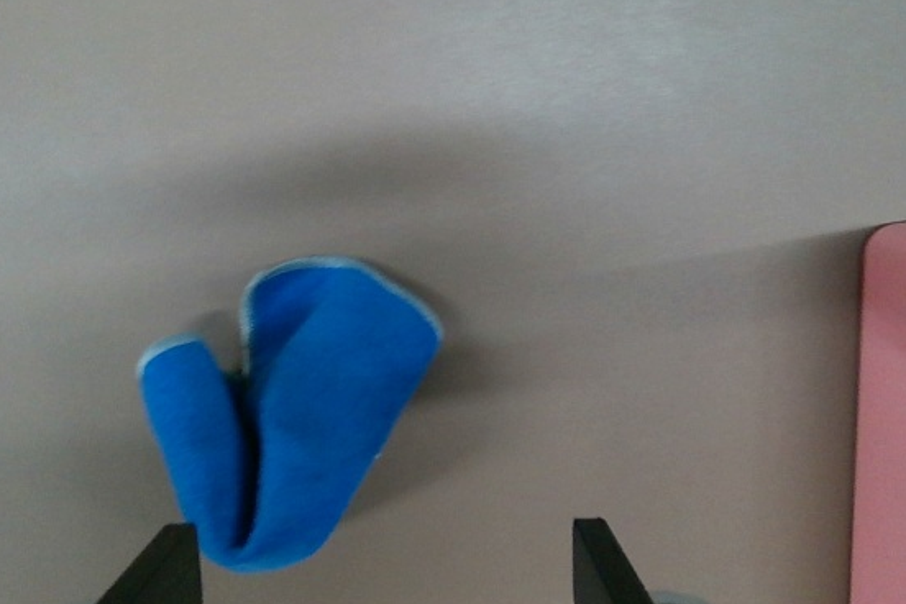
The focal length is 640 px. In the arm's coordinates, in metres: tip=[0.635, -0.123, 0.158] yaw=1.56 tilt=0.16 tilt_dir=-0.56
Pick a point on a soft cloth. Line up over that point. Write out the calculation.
Soft cloth: pixel (271, 443)
Where the gripper would land: (430, 346)
Offset right in the picture ≈ -0.063 m
Offset up in the picture ≈ -0.025 m
Picture right, in the arm's axes = (cos(yaw), sin(yaw)) = (cos(1.56), sin(1.56)) = (0.011, 1.000)
Picture up, in the arm's axes = (-sin(yaw), cos(yaw)) = (-1.000, 0.011)
Move = offset right · picture right + offset up · picture up = -0.063 · (0.011, 1.000) + (-0.025) · (-1.000, 0.011) = (0.024, -0.063) m
New position = tip + move = (0.635, -0.123) + (0.024, -0.063) = (0.659, -0.186) m
Length of the move = √(0.024² + (-0.063)²) = 0.067 m
Lined up to begin with (within 0.02 m)? 0.067 ≥ 0.02, so no
